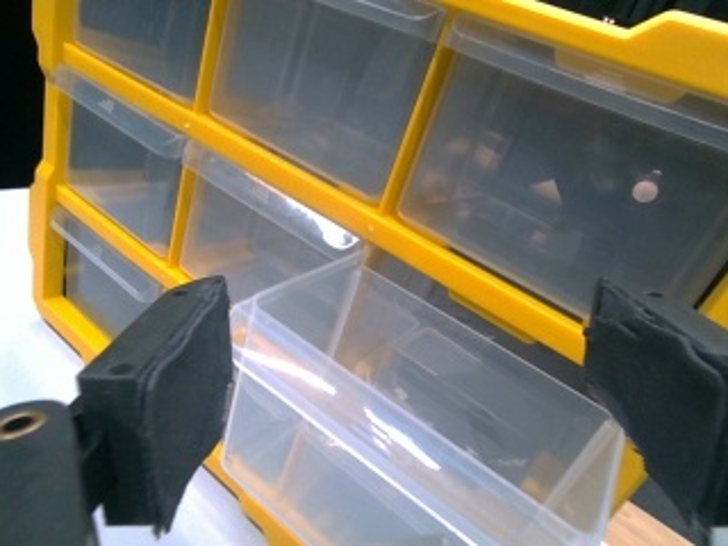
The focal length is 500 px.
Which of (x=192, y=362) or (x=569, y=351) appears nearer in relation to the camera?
(x=192, y=362)

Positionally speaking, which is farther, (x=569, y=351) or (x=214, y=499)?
(x=214, y=499)

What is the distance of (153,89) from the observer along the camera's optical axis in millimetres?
272

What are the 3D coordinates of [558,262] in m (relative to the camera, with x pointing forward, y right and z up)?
(0.181, 0.071, 0.004)

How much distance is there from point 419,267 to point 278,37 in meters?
0.12

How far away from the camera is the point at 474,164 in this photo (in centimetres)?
18.9

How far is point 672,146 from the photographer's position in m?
0.15

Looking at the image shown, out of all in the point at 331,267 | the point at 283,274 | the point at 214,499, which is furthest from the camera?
the point at 214,499

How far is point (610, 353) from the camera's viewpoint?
0.09 m

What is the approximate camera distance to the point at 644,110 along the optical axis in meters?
0.14

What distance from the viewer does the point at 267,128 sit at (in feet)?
0.78

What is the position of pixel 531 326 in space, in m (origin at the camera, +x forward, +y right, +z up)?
(0.185, 0.063, -0.020)

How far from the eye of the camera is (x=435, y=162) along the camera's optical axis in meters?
0.20

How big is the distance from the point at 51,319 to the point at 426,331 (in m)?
0.31

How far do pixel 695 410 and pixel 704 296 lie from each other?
0.11 metres

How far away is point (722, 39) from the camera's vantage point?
0.430 ft

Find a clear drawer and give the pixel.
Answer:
(412, 422)

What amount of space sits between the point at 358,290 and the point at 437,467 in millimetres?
105
